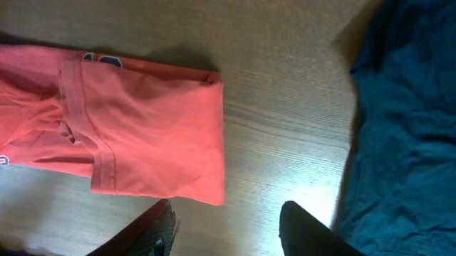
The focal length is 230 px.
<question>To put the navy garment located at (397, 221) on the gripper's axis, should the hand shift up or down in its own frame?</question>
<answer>Down.</answer>
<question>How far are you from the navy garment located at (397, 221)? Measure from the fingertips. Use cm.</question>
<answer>Around 29.3 cm.</answer>
